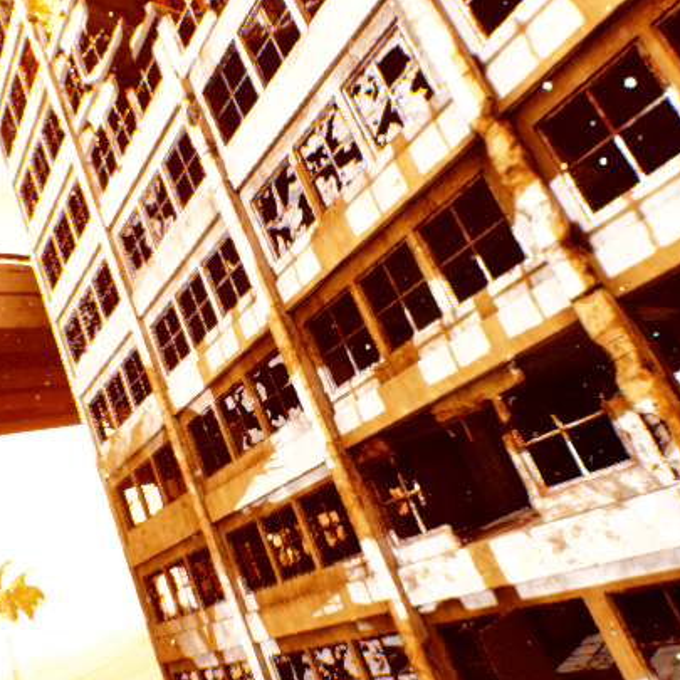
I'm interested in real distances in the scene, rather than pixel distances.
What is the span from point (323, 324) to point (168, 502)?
6952 millimetres

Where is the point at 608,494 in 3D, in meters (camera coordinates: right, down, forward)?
(3.51, 2.09, 7.29)

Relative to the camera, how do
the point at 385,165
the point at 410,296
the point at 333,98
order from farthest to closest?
the point at 410,296
the point at 333,98
the point at 385,165

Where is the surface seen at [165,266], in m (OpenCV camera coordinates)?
(-4.49, -1.82, 13.68)

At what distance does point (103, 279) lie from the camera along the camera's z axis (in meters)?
18.0

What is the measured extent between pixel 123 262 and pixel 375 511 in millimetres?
10363

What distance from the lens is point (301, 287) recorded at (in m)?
10.6

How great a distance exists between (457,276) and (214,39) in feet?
25.1

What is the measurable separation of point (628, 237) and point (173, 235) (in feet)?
33.2

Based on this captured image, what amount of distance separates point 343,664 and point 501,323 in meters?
13.9

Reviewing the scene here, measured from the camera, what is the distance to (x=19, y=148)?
1955 centimetres

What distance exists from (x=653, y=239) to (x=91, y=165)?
15.2m

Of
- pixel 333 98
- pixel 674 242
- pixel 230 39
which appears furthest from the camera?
pixel 230 39

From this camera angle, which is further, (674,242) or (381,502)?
(381,502)

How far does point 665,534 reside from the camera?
22.2 feet

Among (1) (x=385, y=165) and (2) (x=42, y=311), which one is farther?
(2) (x=42, y=311)

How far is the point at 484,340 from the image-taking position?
27.2 ft

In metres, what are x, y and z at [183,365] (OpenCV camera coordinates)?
(-4.05, 0.69, 13.53)

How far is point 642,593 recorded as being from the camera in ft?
42.6

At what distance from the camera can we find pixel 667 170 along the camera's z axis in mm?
7028

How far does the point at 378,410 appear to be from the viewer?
31.1 ft

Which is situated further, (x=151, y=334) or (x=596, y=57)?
(x=151, y=334)

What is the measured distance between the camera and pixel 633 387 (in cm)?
689
